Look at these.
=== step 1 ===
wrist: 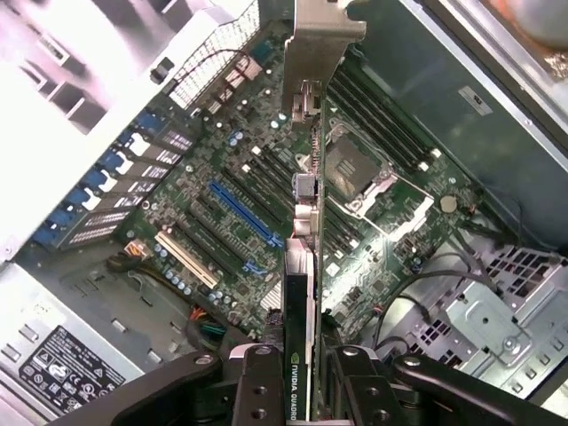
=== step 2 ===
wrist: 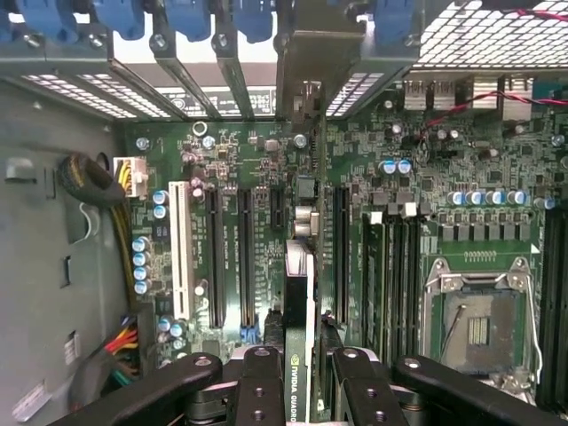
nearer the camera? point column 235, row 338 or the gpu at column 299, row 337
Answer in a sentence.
Checking point column 235, row 338 against the gpu at column 299, row 337, the one with less depth is the gpu at column 299, row 337.
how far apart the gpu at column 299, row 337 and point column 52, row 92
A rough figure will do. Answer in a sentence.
distance from the gpu at column 299, row 337 to point column 52, row 92 is roughly 6 inches
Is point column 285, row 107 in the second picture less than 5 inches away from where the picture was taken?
No
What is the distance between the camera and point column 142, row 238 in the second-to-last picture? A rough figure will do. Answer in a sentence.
Along the camera's viewing axis, point column 142, row 238 in the second-to-last picture is 16 inches out.
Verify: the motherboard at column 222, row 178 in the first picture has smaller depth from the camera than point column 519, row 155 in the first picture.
No
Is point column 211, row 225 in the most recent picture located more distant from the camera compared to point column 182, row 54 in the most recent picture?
Yes
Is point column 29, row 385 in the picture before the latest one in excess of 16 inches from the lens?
No
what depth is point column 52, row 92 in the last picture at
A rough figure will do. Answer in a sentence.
The depth of point column 52, row 92 in the last picture is 6 inches.
